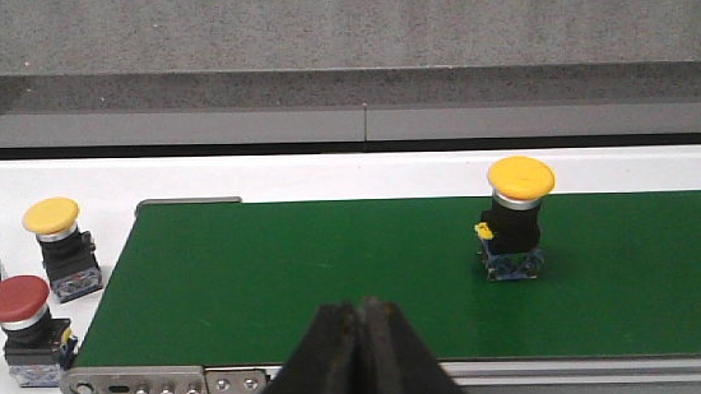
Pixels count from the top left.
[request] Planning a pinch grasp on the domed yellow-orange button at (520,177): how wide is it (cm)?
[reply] About 3.8 cm.
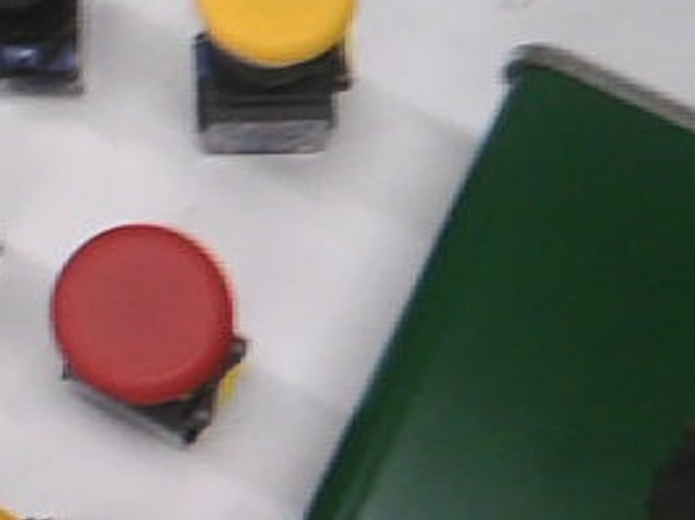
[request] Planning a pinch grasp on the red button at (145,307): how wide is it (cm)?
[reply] About 3.6 cm.
